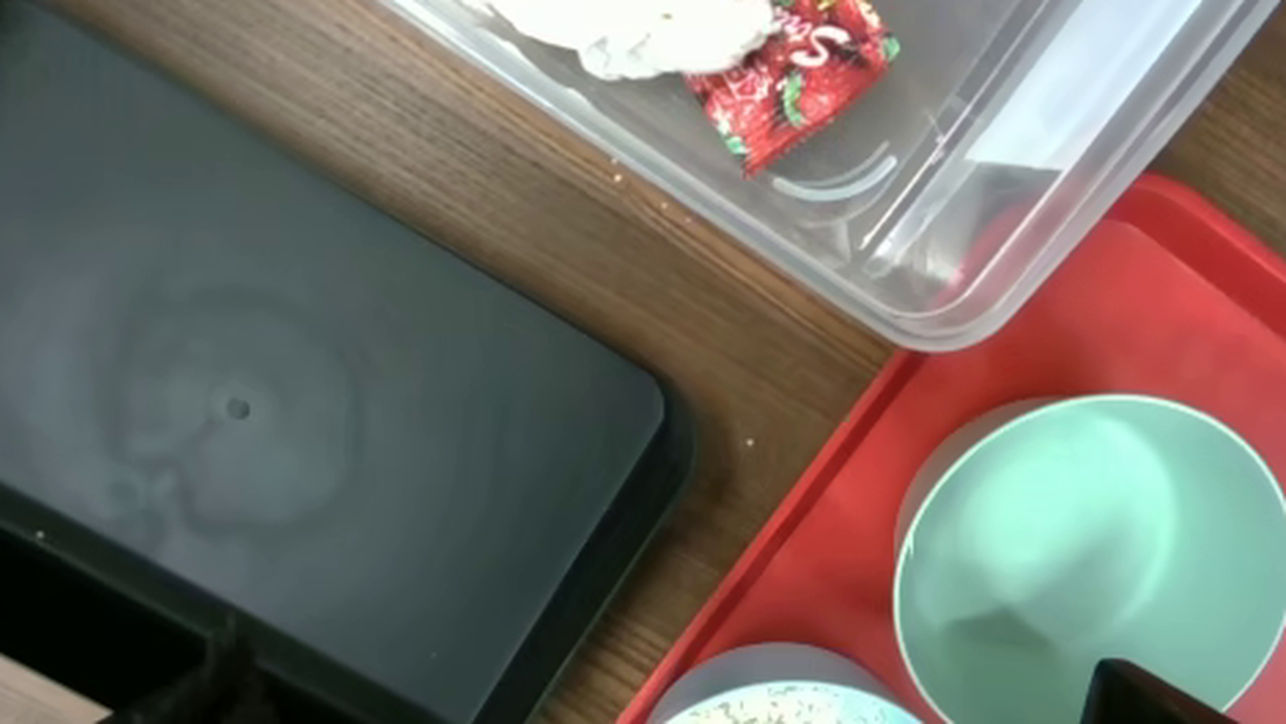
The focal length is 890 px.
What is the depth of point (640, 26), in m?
0.243
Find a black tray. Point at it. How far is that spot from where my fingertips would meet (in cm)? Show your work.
Where the fingertips would meet: at (667, 707), depth ≈ 9.5 cm
Black tray: at (415, 566), depth ≈ 31.1 cm
Forward = object depth − fingertip depth = 31.1 − 9.5 = 21.6 cm
Right of the fingertips ≈ -9.0 cm
Down from the fingertips ≈ 2.7 cm
Distance = √(forward² + right² + down²) = √(21.6² + (-9.0)² + 2.7²) = 23.6 cm
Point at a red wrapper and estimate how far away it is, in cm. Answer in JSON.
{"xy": [818, 64], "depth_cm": 25.2}
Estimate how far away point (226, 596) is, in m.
0.313
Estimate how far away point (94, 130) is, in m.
0.278
